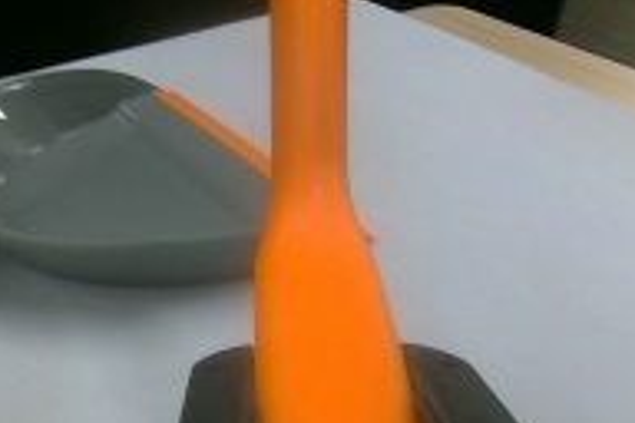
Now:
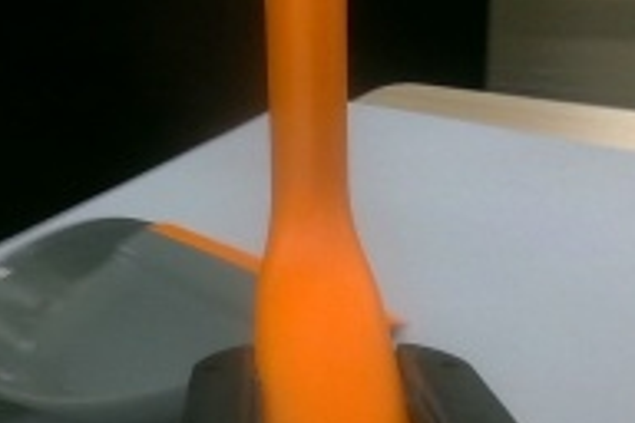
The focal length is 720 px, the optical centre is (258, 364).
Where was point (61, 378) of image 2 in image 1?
[27, 219]
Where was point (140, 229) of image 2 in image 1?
[143, 92]
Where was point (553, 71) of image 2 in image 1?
[627, 36]
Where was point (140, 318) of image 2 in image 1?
[121, 179]
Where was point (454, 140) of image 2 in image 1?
[487, 73]
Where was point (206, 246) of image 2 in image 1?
[206, 122]
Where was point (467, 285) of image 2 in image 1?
[450, 220]
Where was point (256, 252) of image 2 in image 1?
[254, 140]
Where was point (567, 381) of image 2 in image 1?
[513, 332]
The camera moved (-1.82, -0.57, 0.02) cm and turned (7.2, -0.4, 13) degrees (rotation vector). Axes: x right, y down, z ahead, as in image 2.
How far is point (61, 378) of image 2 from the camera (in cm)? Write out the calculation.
Match in image 1: (27, 219)
Lens distortion: small
Without the rotation = (27, 219) rotated by (-7.2, 0.4, -13) degrees = (19, 365)
Shift in x = 19 - 61 = -42 px
Pixels from centre = 19 - 258 = -239 px
Depth = (focal length × move right - pixels from centre × move ahead) / shift = (720 × (-1.82) - (-239) × 0.02) / (-42) = (-1310.4 - (-4.78)) / (-42) = -1305.62 / (-42) = 31.1 cm
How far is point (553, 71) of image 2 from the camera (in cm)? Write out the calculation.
Match in image 1: (627, 36)
Lens distortion: small
Without the rotation = (627, 36) rotated by (-7.2, 0.4, -13) degrees = (544, 69)
Shift in x = 544 - 553 = -9 px, too small to triangulate
Depth ≈ 140.4 cm
